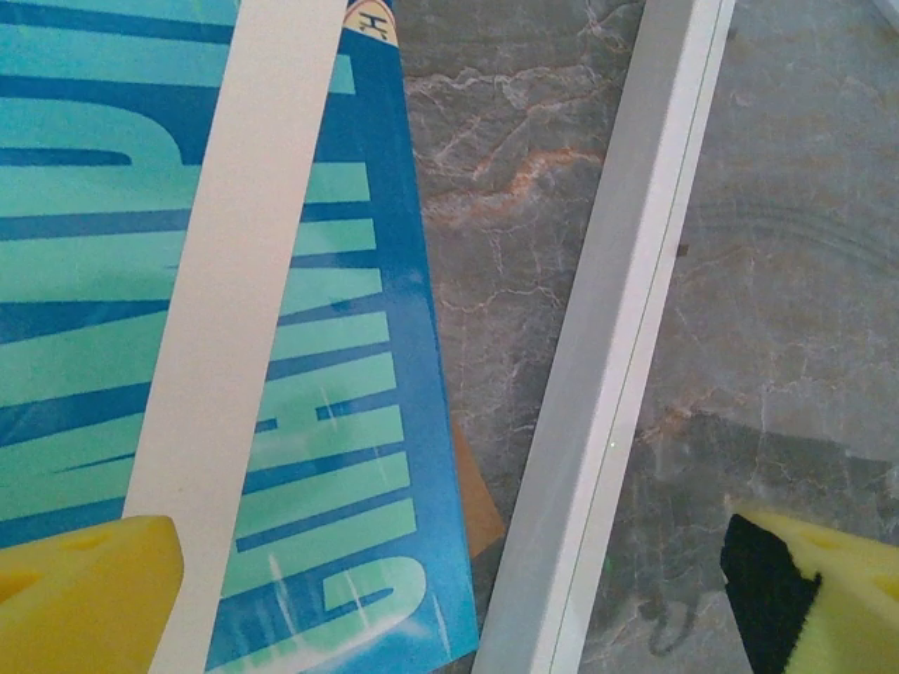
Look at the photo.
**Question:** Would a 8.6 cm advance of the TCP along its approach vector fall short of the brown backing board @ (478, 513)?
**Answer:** No

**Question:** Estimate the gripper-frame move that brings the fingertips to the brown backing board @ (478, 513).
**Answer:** Right by 0.9 cm, down by 5.3 cm and forward by 6.3 cm

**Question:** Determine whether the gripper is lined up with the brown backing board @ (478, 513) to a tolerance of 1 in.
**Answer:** No

